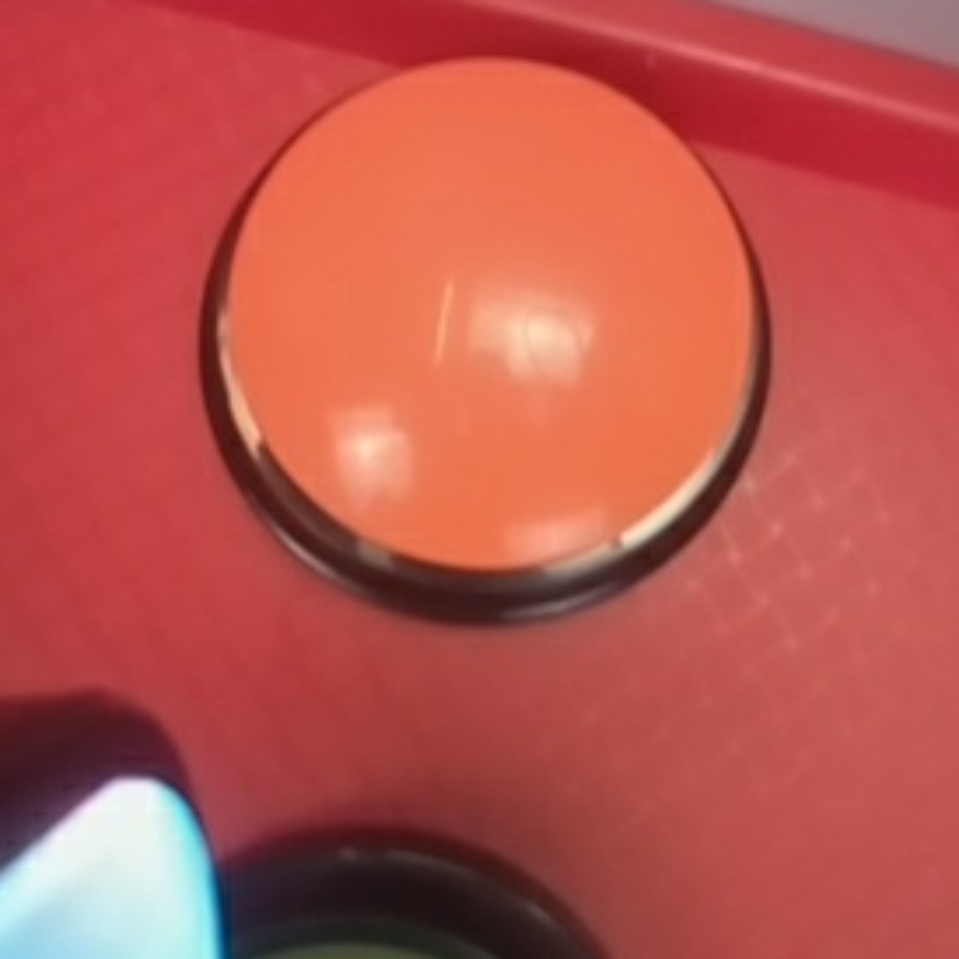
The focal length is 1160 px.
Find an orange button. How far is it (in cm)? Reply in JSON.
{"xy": [491, 334], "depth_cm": 15.4}
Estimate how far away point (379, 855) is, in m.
0.165
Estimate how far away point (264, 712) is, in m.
0.174
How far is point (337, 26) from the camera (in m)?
0.191
